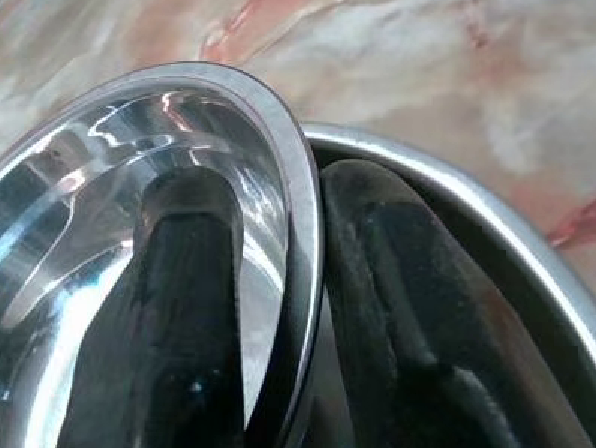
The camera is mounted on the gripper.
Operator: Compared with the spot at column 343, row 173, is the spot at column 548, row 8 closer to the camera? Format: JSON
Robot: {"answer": false}
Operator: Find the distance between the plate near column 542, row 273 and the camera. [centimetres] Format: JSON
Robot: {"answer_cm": 11.3}
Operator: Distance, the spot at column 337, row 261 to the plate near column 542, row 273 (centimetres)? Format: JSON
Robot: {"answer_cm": 5.1}
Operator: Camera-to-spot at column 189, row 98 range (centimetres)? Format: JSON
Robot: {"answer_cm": 13.7}
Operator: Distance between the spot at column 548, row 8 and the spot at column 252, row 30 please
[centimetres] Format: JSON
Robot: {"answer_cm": 11.8}
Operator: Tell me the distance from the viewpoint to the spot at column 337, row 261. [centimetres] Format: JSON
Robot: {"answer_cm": 8.0}
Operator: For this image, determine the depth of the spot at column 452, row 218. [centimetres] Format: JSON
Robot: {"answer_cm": 12.9}
